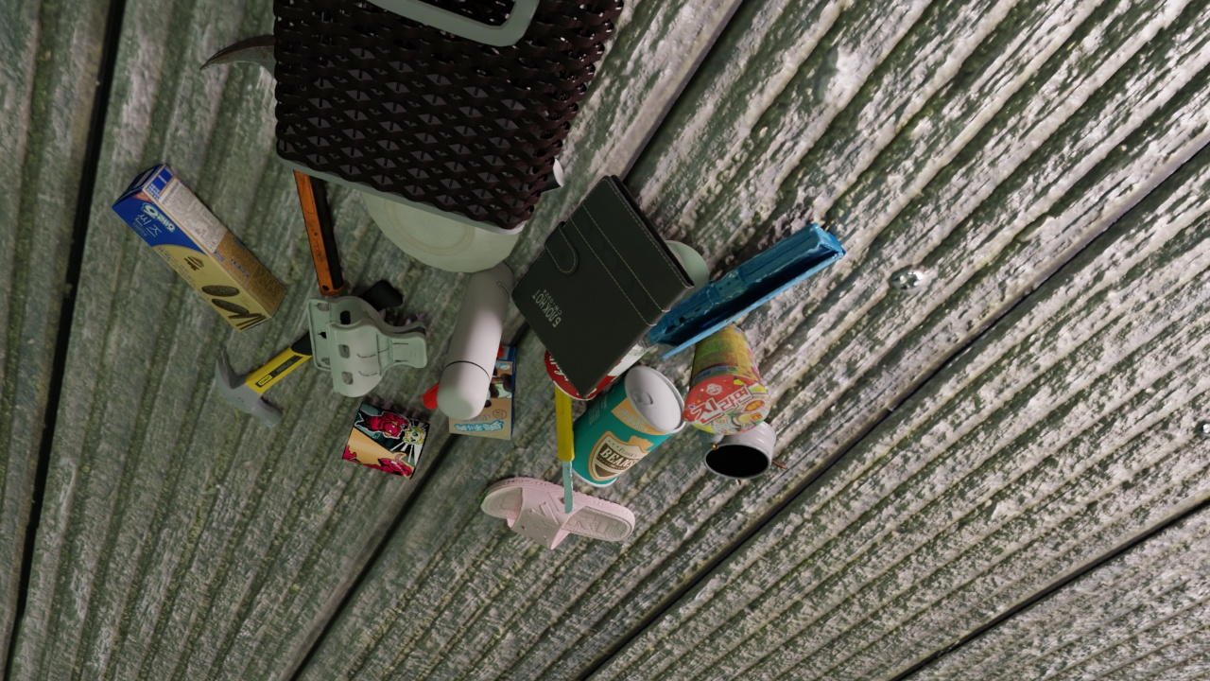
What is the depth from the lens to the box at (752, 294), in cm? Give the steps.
Edges: (647, 344), (833, 234)
Physical size across the view ≈ 24.7 cm
Size in pixels = √((833 - 647)² + (344 - 234)²) = 216 px
Focal length ≈ 870 px
Depth = focal length · physical size / size in pixels = 870 · 24.7 / 216 = 99.5 cm
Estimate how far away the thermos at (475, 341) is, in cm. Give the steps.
Edges: (491, 267), (456, 420)
Physical size across the view ≈ 17.4 cm
Size in pixels = √((491 - 456)² + (420 - 267)²) = 157 px
Depth = focal length · physical size / size in pixels = 870 · 17.4 / 157 = 96.4 cm
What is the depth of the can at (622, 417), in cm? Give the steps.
Edges: (572, 466), (675, 387)
Physical size across the view ≈ 17.2 cm
Size in pixels = √((675 - 572)² + (466 - 387)²) = 130 px
Depth = focal length · physical size / size in pixels = 870 · 17.2 / 130 = 115.1 cm
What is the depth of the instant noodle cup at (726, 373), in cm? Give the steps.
Edges: (727, 325), (727, 435)
Physical size across the view ≈ 13.4 cm
Size in pixels = 435 - 325 = 110 px
Depth = focal length · physical size / size in pixels = 870 · 13.4 / 110 = 106.0 cm
